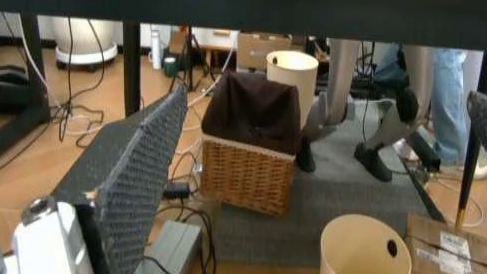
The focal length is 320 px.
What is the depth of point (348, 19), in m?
0.270
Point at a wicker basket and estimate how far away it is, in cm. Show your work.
Location: (247, 168)
Edges: (202, 167), (289, 187)
Size in pixels = √((289 − 202)² + (187 − 167)²) = 89 px
Real size ≈ 29.5 cm
Distance = focal length × real size / size in pixels = 320 × 29.5 / 89 = 106.1 cm
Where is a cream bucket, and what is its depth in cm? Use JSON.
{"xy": [364, 262], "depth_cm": 91.9}
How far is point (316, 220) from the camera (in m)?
1.125
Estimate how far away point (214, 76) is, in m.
2.442
